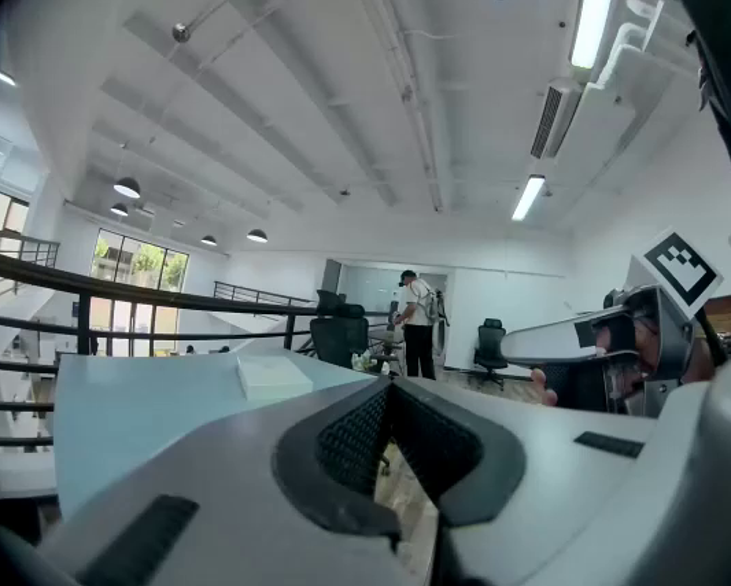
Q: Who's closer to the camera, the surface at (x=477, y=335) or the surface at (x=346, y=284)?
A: The surface at (x=477, y=335).
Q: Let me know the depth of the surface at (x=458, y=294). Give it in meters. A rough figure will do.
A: 4.0 m.
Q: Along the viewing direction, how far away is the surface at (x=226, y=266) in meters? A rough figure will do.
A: 7.4 m.
